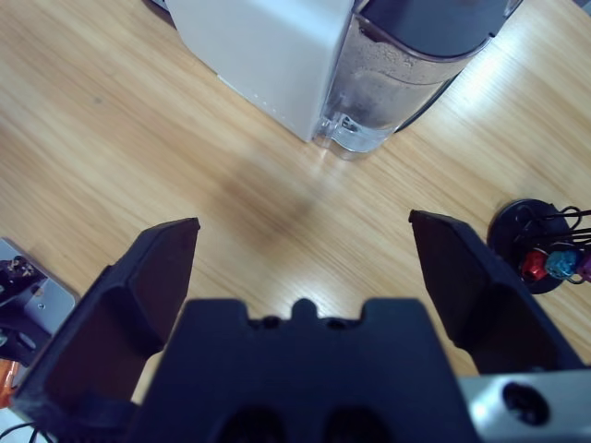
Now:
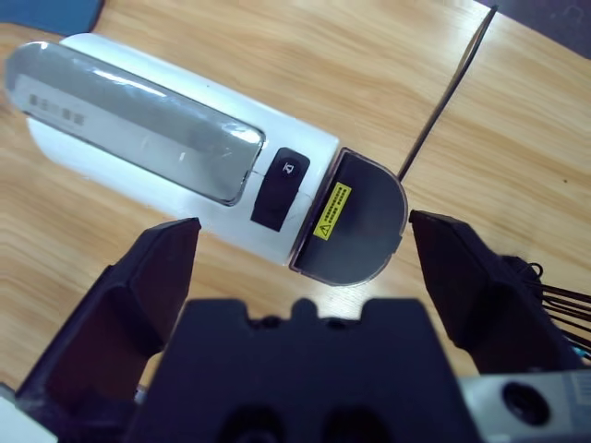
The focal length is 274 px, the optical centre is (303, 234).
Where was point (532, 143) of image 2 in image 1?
[570, 97]
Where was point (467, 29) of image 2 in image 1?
out of view
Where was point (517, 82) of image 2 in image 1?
[559, 39]
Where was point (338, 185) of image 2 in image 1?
out of view
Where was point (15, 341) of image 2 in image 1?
out of view
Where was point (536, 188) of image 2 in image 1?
[571, 141]
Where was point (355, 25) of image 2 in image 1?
out of view
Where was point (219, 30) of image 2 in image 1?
out of view
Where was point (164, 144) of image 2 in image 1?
out of view
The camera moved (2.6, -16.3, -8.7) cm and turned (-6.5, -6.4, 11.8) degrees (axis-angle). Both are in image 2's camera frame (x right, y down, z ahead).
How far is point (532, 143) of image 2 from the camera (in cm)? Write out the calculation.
In image 1: (570, 97)
Lens distortion: too large to triangulate
Estimated depth ≈ 36.9 cm
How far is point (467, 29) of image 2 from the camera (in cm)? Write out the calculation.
In image 1: out of view, so can't triangulate
Estimated depth ≈ 36.6 cm
